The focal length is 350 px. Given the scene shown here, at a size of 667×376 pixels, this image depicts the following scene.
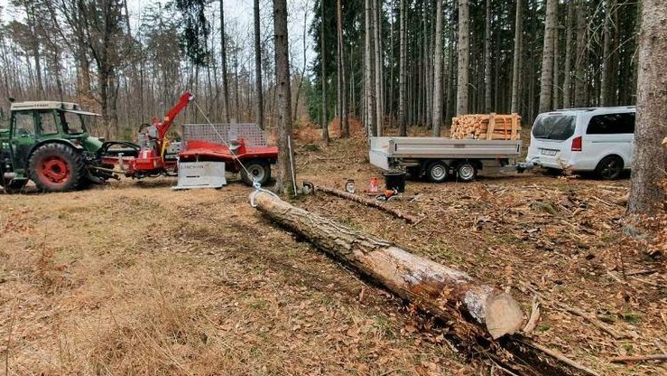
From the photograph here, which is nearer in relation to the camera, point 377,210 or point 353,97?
point 377,210

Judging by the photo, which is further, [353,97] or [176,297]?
[353,97]

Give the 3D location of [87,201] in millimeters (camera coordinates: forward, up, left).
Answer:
(7153, -276, 5262)

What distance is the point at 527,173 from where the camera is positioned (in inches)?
395

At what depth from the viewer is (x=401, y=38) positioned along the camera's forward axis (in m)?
15.6

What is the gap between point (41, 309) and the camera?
3151 mm

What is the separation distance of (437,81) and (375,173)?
4.30 metres

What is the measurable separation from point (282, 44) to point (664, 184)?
599 centimetres

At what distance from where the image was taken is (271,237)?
507 cm

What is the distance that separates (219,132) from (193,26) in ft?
36.7

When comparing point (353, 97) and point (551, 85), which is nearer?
point (551, 85)

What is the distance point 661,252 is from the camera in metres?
3.75

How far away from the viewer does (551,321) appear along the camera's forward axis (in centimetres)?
296

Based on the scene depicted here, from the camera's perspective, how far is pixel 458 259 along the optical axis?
13.0 ft

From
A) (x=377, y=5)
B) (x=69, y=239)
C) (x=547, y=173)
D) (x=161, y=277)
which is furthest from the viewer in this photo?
(x=377, y=5)

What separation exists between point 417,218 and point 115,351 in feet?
13.2

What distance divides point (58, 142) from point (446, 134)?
61.8 feet

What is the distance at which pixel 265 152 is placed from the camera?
8.81 m

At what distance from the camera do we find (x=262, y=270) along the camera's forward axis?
3.96 meters

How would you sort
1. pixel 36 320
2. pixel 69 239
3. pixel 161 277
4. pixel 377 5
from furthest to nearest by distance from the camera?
pixel 377 5 > pixel 69 239 > pixel 161 277 > pixel 36 320

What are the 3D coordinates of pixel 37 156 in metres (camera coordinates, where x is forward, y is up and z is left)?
(7.91, 0.74, 7.07)

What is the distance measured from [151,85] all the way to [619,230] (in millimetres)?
31602

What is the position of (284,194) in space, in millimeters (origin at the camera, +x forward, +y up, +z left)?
(7026, -132, 1004)
